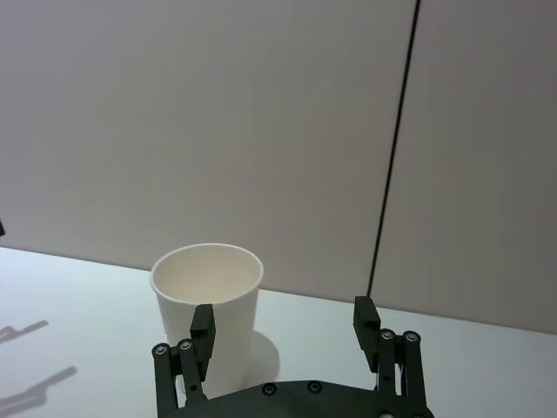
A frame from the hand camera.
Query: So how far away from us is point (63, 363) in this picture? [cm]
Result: 34.7cm
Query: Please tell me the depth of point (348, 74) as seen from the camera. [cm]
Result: 32.7cm
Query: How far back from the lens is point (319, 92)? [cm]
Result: 33.9cm
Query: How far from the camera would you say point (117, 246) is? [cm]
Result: 47.3cm
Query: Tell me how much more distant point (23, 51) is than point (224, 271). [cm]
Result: 6.9cm
